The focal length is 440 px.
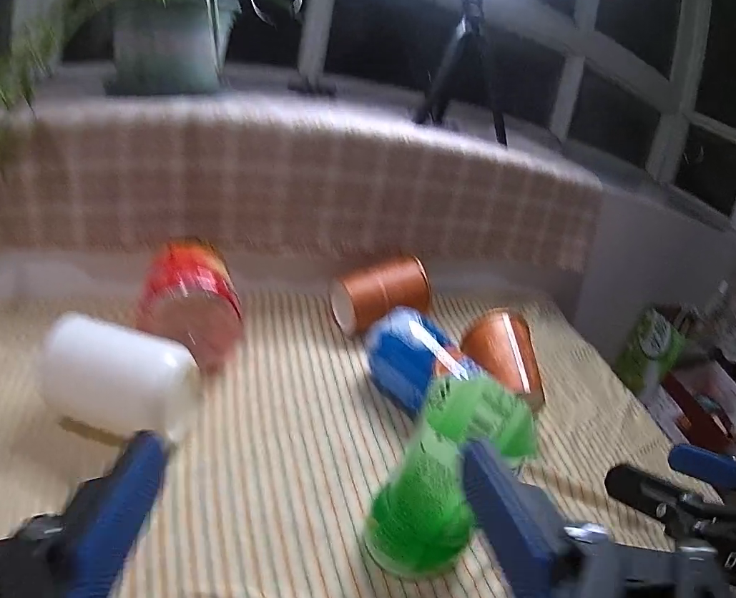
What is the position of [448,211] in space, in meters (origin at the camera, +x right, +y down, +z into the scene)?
(0.092, -0.098, 0.484)

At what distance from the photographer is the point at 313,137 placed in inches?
15.34

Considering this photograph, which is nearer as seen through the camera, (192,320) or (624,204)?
(192,320)

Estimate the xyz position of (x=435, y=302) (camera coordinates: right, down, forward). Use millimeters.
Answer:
(82, 4, 530)

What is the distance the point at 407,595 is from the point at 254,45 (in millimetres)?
1193

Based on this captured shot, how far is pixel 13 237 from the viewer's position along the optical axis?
321 mm

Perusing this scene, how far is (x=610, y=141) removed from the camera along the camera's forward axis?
1563 millimetres

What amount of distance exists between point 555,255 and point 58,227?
601 millimetres

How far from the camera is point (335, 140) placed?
1.308ft

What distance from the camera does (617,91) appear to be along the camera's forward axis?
1442 mm

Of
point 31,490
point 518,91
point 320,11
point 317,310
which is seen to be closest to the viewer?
point 31,490

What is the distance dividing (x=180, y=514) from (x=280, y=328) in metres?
0.221

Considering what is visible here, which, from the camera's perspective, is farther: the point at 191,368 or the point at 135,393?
the point at 191,368

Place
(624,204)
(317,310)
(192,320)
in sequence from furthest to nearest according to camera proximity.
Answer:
1. (624,204)
2. (317,310)
3. (192,320)

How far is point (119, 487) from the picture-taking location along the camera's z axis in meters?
0.080

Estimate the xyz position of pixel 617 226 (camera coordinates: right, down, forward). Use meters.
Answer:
(0.397, -0.117, 0.611)

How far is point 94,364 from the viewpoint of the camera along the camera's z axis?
0.235m

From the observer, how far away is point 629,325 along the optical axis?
781mm

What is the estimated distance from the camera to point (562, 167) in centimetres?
54.0

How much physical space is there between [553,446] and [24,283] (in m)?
0.545

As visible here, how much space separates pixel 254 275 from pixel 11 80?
1.028 ft

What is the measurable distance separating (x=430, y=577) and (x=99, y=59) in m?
1.213

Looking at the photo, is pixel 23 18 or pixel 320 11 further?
pixel 320 11
